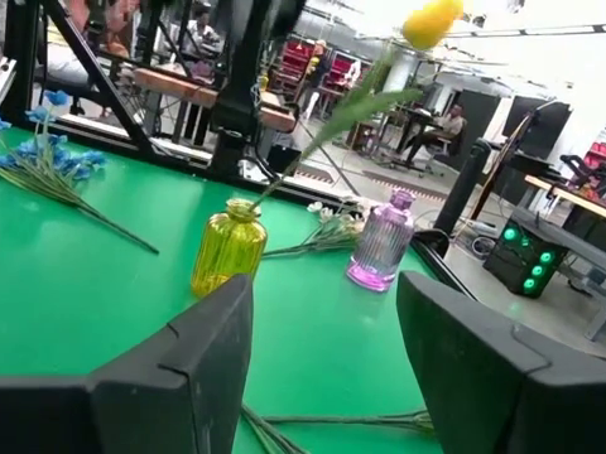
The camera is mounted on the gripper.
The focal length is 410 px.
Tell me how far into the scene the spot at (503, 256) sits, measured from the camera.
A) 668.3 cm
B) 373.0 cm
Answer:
B)
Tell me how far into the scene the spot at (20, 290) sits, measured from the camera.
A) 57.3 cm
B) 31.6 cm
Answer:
B)
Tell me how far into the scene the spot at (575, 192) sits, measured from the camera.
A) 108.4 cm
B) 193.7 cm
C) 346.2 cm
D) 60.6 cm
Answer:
C)
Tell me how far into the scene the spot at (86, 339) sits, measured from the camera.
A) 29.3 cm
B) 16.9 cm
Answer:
A)
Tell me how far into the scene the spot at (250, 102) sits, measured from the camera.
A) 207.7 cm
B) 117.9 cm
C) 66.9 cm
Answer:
C)
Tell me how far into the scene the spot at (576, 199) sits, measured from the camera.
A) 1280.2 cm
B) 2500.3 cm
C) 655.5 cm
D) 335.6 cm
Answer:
D)
